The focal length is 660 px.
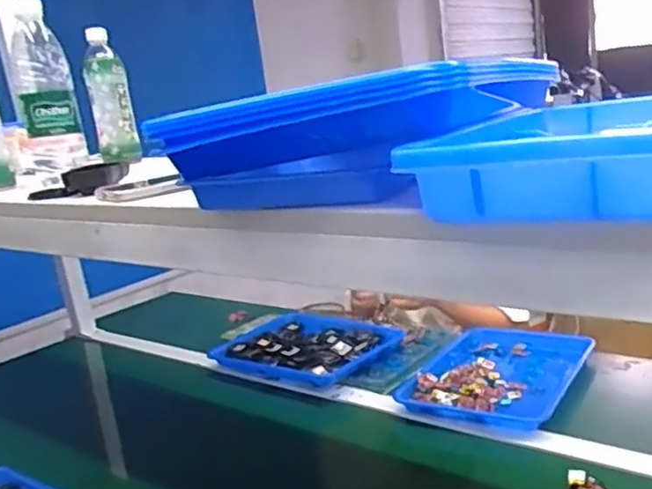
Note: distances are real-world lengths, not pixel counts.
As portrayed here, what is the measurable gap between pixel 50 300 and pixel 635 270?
6.241 ft

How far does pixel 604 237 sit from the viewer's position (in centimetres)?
31.7

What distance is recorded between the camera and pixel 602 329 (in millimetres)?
2253

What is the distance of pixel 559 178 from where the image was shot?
31.6 cm

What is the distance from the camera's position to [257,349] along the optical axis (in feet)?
4.07

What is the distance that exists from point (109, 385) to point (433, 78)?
143.8cm

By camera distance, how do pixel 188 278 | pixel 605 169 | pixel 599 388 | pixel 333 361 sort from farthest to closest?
pixel 188 278 > pixel 333 361 > pixel 599 388 > pixel 605 169

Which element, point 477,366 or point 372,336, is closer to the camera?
point 477,366

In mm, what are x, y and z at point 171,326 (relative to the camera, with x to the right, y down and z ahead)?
(-358, 193, 1590)

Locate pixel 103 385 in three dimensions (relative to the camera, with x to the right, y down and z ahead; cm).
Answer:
(-52.4, 33.7, 162.9)

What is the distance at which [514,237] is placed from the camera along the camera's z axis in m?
0.35

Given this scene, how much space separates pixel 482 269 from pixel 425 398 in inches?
24.98

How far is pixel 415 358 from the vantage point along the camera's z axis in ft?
3.88

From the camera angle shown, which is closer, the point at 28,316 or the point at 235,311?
the point at 235,311

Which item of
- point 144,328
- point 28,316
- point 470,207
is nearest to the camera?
point 470,207

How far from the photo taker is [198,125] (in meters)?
0.45

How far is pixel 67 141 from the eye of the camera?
2.795ft

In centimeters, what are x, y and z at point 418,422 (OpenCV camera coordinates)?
(13.8, 26.6, 96.6)

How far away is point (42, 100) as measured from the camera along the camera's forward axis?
0.83 meters

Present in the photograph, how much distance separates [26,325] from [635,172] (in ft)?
6.50

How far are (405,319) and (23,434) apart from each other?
0.77 m

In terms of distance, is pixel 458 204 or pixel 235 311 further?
pixel 235 311

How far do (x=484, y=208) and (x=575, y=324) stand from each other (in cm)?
218.7
